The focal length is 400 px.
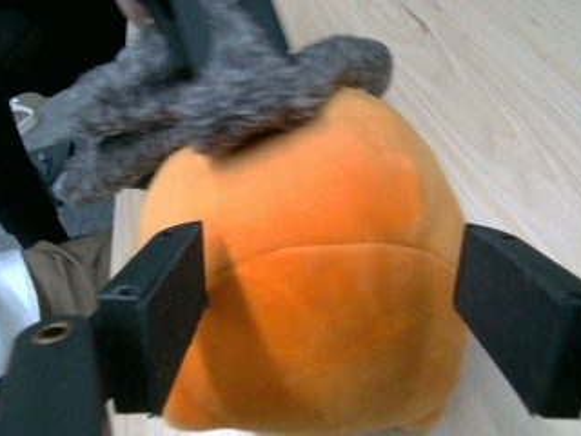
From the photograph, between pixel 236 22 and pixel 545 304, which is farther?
pixel 236 22

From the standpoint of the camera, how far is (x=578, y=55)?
28.5cm

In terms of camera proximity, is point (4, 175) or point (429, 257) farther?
point (4, 175)

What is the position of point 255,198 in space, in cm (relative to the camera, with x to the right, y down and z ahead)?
(-1.0, -0.6, 11.6)

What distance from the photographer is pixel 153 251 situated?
0.08 meters

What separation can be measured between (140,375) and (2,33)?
0.38 meters

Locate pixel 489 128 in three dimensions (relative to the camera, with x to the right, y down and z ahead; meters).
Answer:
(0.129, -0.058, 0.253)

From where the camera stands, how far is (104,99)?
141 millimetres

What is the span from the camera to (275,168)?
11.8 centimetres

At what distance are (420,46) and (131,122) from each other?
26.0 cm

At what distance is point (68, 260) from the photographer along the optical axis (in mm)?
339

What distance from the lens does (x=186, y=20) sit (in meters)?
0.12

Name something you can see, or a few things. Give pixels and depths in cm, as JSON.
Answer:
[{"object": "orange plush toy", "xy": [316, 291], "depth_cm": 11.5}]

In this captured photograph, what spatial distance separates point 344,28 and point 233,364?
0.32m

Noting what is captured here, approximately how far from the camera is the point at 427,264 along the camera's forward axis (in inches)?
4.67

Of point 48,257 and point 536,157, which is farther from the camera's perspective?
point 48,257

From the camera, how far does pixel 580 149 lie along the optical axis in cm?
23.2

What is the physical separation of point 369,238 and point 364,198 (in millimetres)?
12
